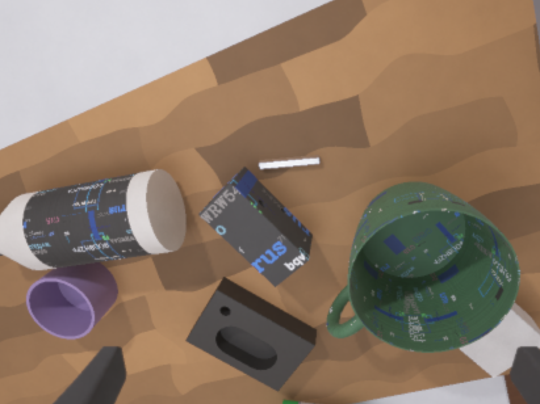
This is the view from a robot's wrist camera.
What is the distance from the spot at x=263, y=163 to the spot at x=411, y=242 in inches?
5.2
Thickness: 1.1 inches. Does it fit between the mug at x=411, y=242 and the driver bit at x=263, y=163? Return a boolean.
true
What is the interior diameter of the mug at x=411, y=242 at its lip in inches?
3.8
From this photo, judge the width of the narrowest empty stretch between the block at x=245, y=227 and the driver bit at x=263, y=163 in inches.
0.3
